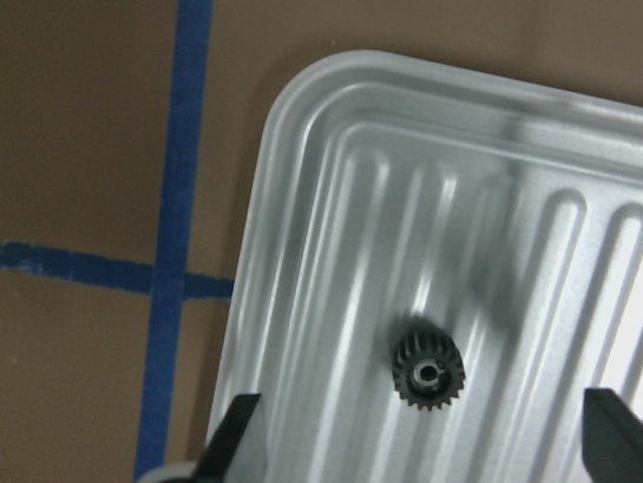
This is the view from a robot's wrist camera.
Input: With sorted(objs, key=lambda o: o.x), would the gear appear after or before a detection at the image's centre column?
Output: after
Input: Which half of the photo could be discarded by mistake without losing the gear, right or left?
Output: left
